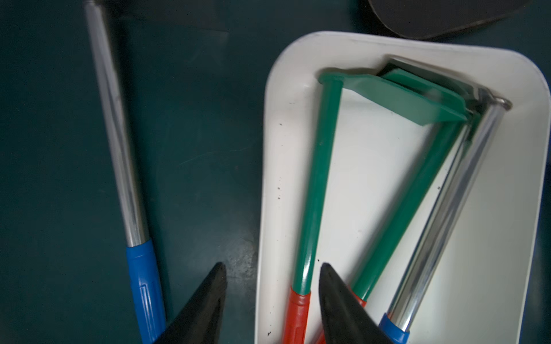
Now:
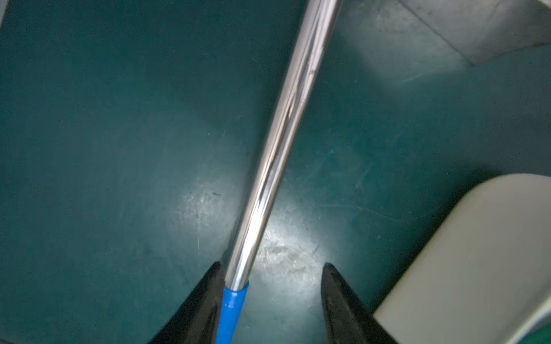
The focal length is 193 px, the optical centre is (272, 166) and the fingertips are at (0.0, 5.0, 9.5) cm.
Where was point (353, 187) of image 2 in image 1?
[197, 141]
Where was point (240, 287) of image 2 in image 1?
[140, 242]
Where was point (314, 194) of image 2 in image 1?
[172, 158]
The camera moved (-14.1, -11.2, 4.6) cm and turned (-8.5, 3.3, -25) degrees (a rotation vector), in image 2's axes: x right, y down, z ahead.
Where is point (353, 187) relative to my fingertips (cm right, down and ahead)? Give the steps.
Same point in image 1: (197, 141)
Lens distortion: small
Corrected for the turn = (197, 141) rotated by (8.5, -3.3, 25) degrees = (206, 77)
Disparity in x = 206 − 353 = -147 px
Pixels from centre = 206 − 272 = -66 px
Depth = (focal length × move right − pixels from centre × move ahead) ÷ disparity = (193 × (-14.1) − (-66) × 4.6) ÷ (-147) = (-2721.3 − (-303.6)) ÷ (-147) = -2417.7 ÷ (-147) = 16.4 cm
Right of the camera = (x − centre x) × depth ÷ focal length = (353 − 272) × 16.4 ÷ 193 = 6.9 cm
Down from the camera = (y − centre y) × depth ÷ focal length = (187 − 166) × 16.4 ÷ 193 = 1.8 cm
Offset = (right, down, depth) − fingertips = (6.9, 1.8, 16.4) − (0.0, 5.0, 9.5) = (6.9, -3.2, 6.9) cm
If I closed now, would that point be between the fingertips? no
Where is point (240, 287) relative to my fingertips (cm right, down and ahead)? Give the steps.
Same point in image 1: (140, 242)
Lens distortion: small
Corrected for the turn = (140, 242) rotated by (8.5, -3.3, 25) degrees = (112, 149)
Disparity in y = 149 − 287 = -138 px
Pixels from centre = 149 − 166 = -17 px
Depth = (focal length × move down − pixels from centre × move ahead) ÷ disparity = (193 × (-11.2) − (-17) × 4.6) ÷ (-138) = (-2161.6 − (-78.2)) ÷ (-138) = -2083.4 ÷ (-138) = 15.1 cm
Right of the camera ≈ -2.5 cm
Down from the camera ≈ 8.9 cm
Offset = (right, down, depth) − fingertips = (-2.5, 8.9, 15.1) − (0.0, 5.0, 9.5) = (-2.5, 3.9, 5.6) cm
If I closed now, would that point be between the fingertips? no
